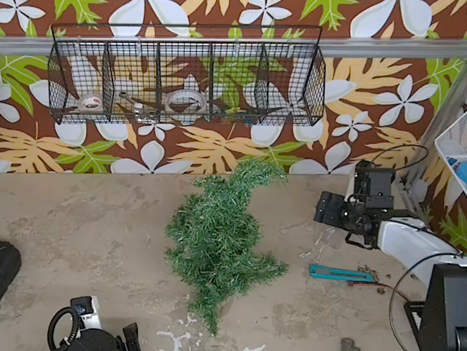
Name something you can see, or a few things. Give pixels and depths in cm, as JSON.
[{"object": "small green christmas tree", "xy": [215, 234], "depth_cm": 70.1}, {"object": "teal battery connector tool", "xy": [327, 273], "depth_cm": 103.2}, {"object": "black wire basket", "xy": [109, 75], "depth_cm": 98.4}]
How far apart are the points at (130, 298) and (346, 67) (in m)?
0.717
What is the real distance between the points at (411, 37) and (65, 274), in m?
0.932
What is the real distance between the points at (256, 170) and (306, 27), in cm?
44.3
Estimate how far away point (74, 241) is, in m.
1.108
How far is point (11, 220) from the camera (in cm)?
114.7
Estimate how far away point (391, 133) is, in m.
1.161
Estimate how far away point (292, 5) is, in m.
0.899
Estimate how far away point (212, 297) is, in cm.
77.6
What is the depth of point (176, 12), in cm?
90.6
